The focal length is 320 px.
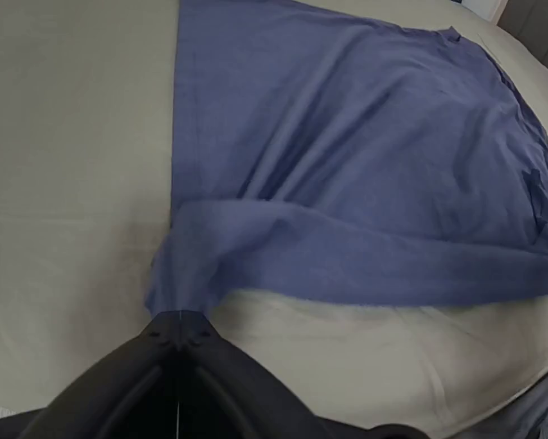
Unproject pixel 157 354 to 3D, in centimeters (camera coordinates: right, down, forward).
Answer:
(-3.1, 3.9, 8.2)

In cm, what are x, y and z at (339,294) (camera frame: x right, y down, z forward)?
(4.1, 4.5, 19.2)

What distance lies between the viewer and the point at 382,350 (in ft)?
0.637

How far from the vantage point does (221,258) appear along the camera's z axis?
0.162 metres

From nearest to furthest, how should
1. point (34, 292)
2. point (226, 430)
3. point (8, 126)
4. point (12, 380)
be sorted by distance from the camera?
1. point (226, 430)
2. point (12, 380)
3. point (34, 292)
4. point (8, 126)

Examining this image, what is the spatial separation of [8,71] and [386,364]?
41.0 centimetres

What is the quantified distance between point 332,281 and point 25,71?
32.7 cm

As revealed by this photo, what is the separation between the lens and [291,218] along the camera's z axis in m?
0.181

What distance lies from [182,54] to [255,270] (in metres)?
0.234

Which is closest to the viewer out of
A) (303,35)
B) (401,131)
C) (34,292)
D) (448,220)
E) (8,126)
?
(34,292)

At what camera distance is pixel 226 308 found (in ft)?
0.585

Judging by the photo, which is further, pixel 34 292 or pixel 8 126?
pixel 8 126

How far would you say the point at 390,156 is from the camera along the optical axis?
0.276 metres

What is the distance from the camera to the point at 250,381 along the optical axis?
0.075 metres

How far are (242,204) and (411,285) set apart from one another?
129mm

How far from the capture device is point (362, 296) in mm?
196

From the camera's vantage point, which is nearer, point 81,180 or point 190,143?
point 81,180

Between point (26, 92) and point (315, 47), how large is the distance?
32.5 cm

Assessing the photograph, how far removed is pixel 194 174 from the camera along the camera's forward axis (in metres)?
0.216

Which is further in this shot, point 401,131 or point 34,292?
point 401,131

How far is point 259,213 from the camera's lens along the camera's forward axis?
0.572 ft

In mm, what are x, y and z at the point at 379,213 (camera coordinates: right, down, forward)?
(81, -3, 240)

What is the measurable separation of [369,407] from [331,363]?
39 millimetres
